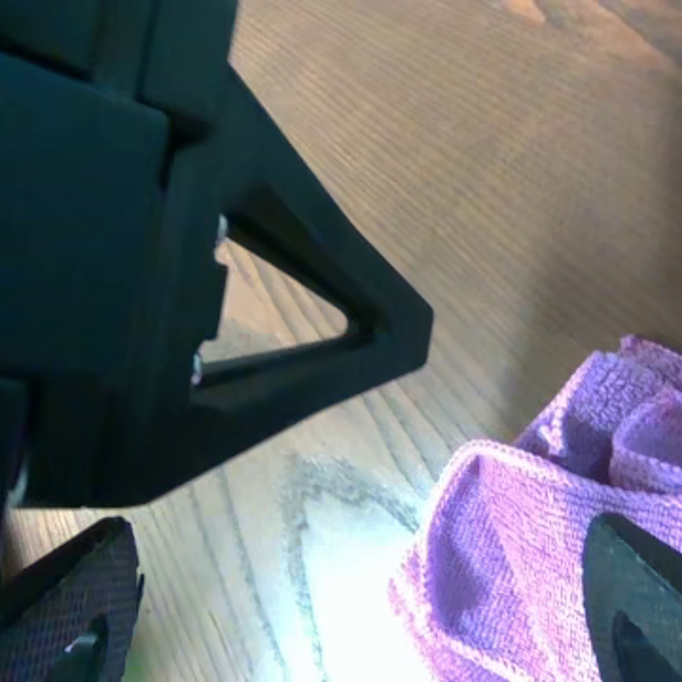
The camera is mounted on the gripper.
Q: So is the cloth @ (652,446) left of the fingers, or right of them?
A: Going by the photo, right.
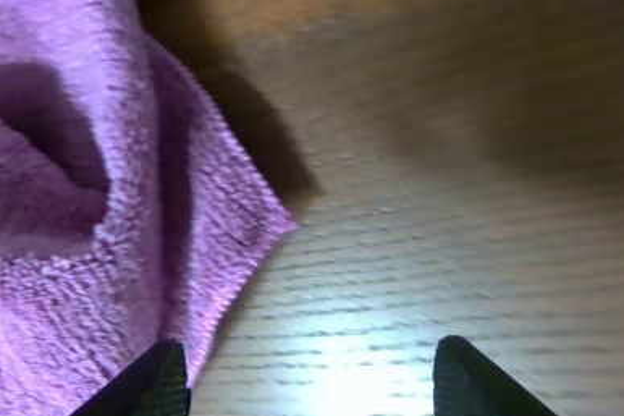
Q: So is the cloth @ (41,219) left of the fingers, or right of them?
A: Going by the photo, left.
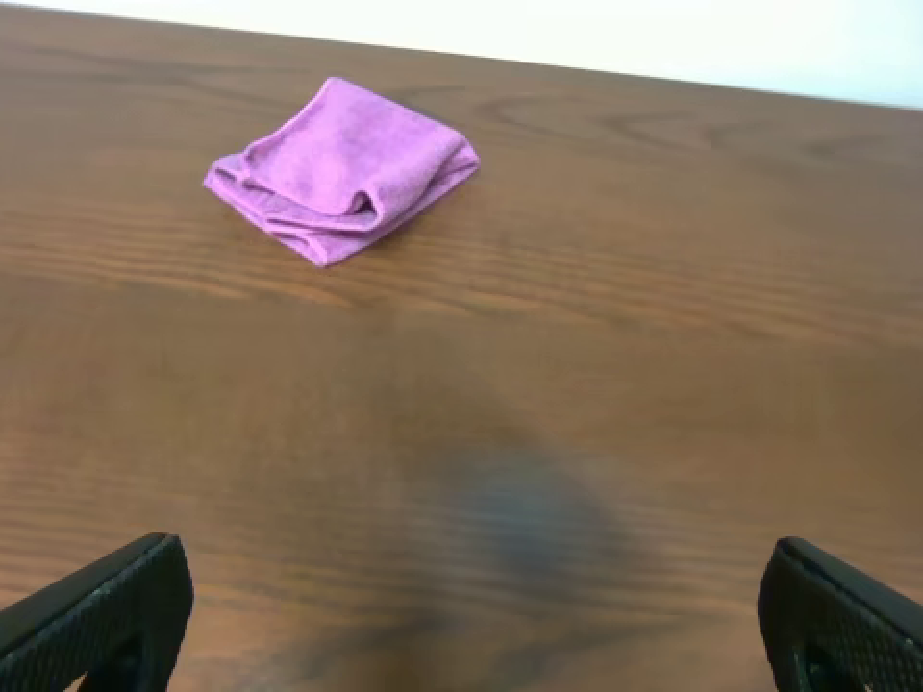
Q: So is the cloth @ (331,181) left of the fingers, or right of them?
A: Going by the photo, left.
